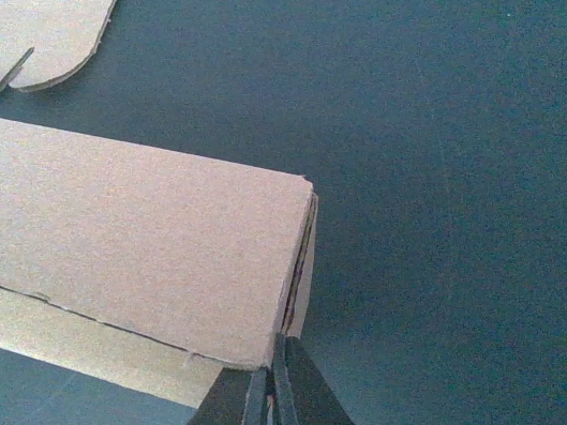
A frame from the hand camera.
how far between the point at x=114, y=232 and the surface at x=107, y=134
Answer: 264 mm
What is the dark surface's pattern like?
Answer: Mostly plain, with faint marks
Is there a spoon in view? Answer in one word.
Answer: No
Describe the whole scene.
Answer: A tan cardboard piece with a flat top and a folded side extends in from the left above a dark blue-green surface. Dark gripper fingers are at the bottom edge, touching or close to its corner. Another flat tan piece with a rounded corner lies at the top left.
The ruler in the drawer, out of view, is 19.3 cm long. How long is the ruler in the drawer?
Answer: 19.3 cm
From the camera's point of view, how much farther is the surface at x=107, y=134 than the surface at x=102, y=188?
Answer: 225 mm
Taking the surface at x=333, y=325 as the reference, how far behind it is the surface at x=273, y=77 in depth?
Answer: 66 mm
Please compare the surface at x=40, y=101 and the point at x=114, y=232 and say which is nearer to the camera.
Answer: The point at x=114, y=232
